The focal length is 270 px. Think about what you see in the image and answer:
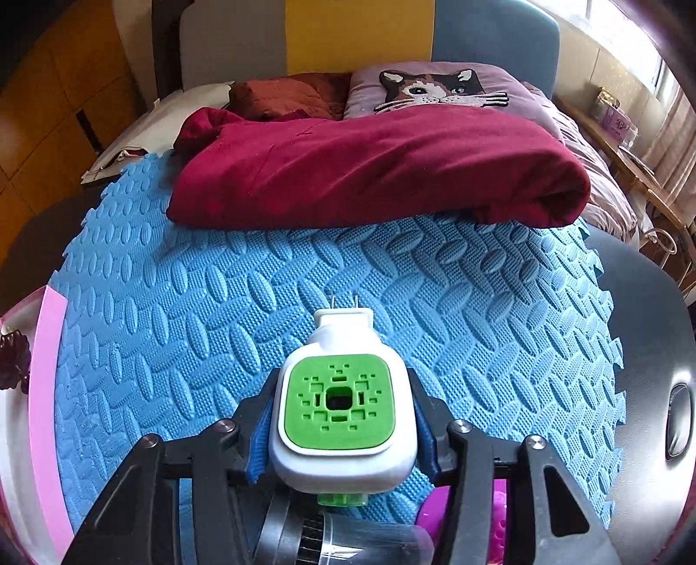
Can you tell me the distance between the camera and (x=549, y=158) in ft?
0.345

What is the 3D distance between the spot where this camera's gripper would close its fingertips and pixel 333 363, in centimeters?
4.1

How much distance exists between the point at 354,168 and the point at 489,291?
0.368ft

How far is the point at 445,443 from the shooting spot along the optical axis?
6.9cm

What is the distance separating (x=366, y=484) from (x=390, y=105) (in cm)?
51.8

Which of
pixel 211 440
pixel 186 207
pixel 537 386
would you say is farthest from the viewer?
pixel 186 207

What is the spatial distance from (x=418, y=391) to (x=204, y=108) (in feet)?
1.228

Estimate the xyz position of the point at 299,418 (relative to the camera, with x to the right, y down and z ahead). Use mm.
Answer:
(-13, 36, 76)

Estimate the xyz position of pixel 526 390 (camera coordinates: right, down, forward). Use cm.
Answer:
(10.4, 4.9, 11.9)

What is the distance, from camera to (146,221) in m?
0.183

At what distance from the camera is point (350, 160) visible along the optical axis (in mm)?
151

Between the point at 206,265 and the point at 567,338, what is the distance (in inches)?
9.75

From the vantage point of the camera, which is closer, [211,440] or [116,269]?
[211,440]

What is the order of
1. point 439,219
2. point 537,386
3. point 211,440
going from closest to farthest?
1. point 211,440
2. point 537,386
3. point 439,219

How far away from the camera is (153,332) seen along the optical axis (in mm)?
137

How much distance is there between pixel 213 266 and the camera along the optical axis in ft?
0.513

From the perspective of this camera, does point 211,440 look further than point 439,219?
No

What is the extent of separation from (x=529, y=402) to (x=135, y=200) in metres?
0.370

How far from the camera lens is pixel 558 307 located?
142 mm

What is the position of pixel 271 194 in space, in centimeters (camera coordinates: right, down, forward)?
(-4.4, -6.8, 15.3)

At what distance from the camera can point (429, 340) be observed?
0.134 metres

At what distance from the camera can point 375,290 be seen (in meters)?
0.147

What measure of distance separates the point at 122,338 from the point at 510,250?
27.8 cm

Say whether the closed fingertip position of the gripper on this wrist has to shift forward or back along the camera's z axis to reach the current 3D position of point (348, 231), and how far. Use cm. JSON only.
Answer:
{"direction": "forward", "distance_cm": 3.7}

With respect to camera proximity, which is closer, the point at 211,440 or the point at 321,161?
the point at 211,440

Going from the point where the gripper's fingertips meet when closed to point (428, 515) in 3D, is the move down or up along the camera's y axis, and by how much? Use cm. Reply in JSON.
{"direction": "down", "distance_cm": 6.5}

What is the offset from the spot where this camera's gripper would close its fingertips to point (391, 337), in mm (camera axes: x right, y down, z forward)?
(24, -19, 6)
